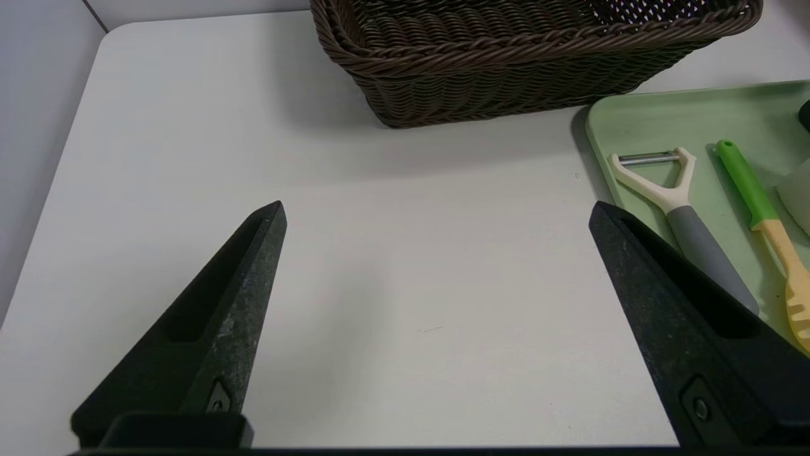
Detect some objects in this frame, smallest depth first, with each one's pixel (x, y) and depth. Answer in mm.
1. brown wicker basket: [415, 63], 239 mm
2. peeler with grey handle: [697, 244], 272 mm
3. green and yellow spatula: [765, 219], 285 mm
4. white cup: [793, 191], 295 mm
5. green tray: [762, 120], 343 mm

